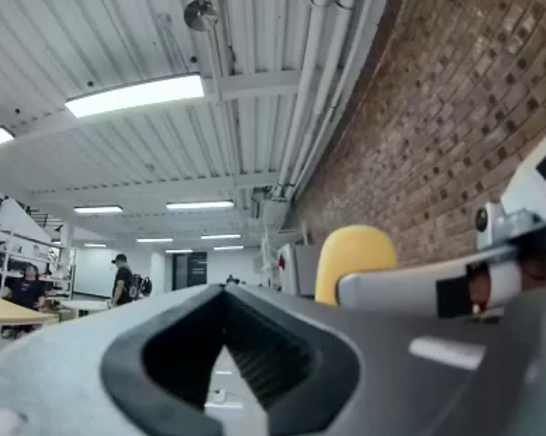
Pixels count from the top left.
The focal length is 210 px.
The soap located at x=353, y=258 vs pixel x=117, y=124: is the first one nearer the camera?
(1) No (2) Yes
2
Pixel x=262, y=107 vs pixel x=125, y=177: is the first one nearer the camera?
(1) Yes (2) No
1
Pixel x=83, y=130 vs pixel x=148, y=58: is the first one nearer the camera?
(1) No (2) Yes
1
